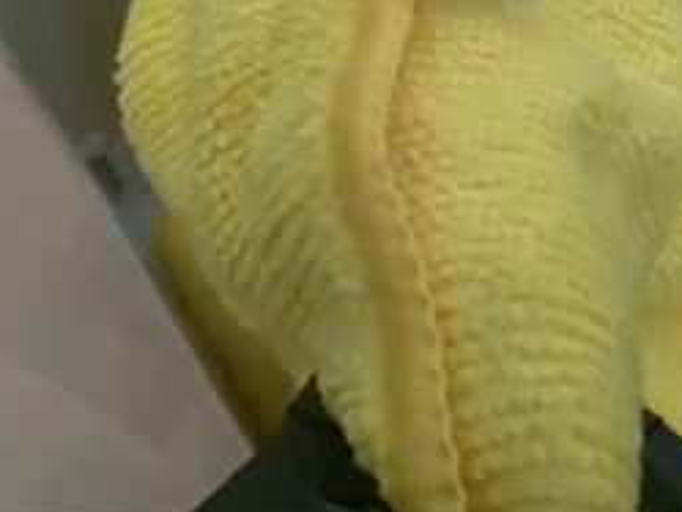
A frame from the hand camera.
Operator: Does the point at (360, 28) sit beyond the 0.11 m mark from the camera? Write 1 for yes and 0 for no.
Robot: 0
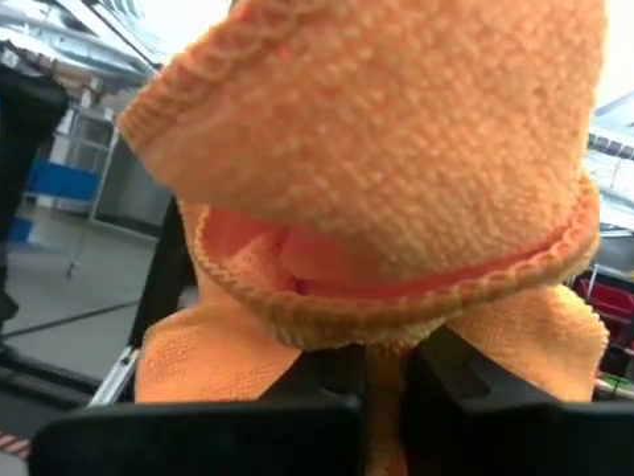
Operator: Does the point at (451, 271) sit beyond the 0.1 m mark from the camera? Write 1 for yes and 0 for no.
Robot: 0
